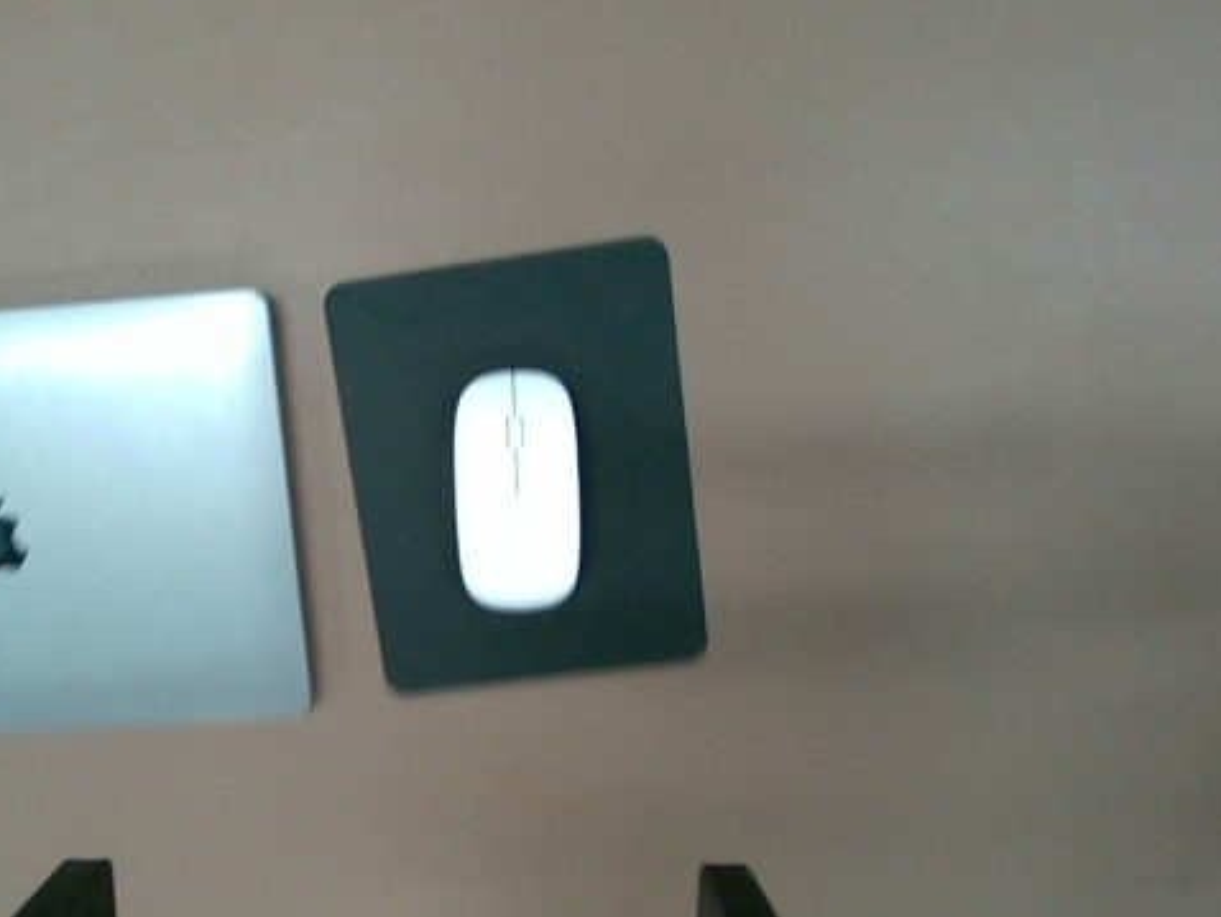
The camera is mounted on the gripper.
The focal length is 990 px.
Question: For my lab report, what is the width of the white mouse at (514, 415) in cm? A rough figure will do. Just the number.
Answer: 6

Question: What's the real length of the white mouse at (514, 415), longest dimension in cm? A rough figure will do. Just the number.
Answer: 12

